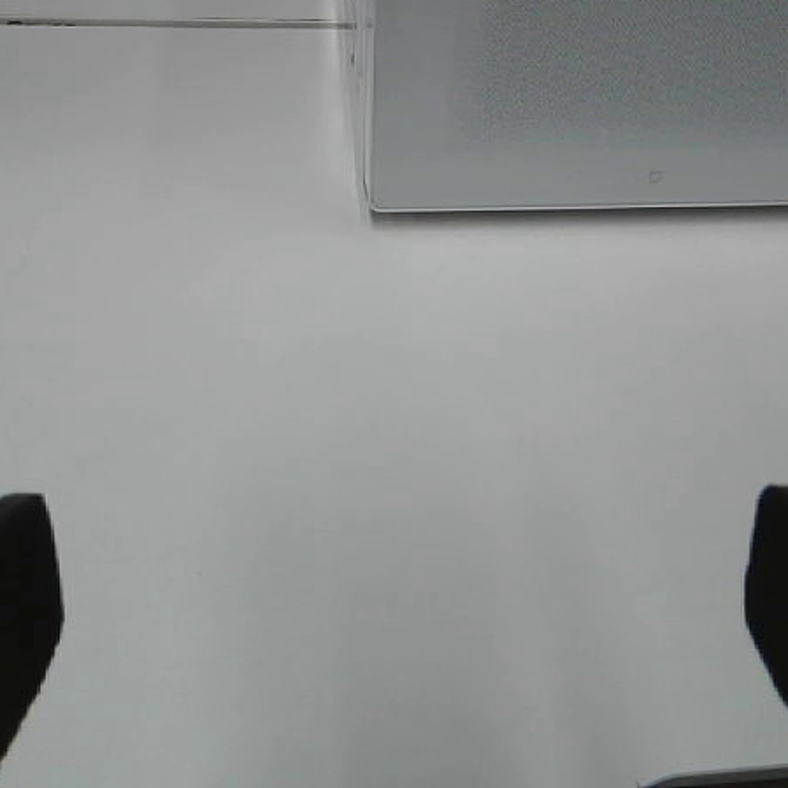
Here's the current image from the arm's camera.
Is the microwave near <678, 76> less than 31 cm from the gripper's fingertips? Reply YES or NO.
NO
